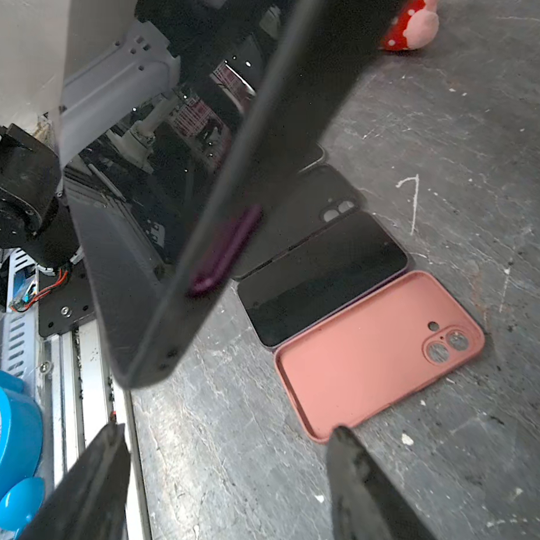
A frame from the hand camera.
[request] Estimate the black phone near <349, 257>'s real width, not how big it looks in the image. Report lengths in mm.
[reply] 70 millimetres
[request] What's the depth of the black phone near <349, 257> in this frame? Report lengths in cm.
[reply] 36.1 centimetres
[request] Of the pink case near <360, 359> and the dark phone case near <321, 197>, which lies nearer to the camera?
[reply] The pink case
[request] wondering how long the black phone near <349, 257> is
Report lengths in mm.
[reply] 147 millimetres
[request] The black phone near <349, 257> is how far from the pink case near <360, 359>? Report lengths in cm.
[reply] 8.7 centimetres
